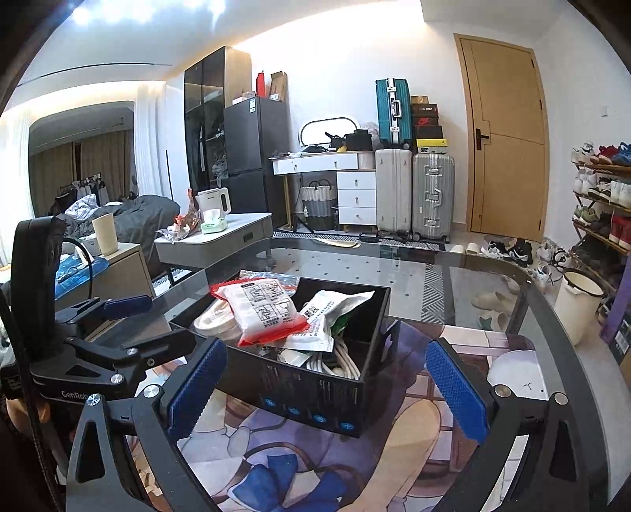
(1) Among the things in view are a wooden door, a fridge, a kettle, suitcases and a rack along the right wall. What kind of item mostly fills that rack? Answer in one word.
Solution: Shoes
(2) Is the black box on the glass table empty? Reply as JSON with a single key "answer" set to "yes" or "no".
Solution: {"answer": "no"}
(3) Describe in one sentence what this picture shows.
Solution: A wide-angle view of a room from a gripper with blue-padded jaws, facing a glass-topped table that holds an open black box of packets and cables, with suitcases, a dressing table and shoe racks behind.
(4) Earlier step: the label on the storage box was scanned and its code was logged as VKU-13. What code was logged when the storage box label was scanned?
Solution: VKU-13
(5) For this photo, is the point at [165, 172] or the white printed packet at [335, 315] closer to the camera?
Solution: white printed packet at [335, 315]
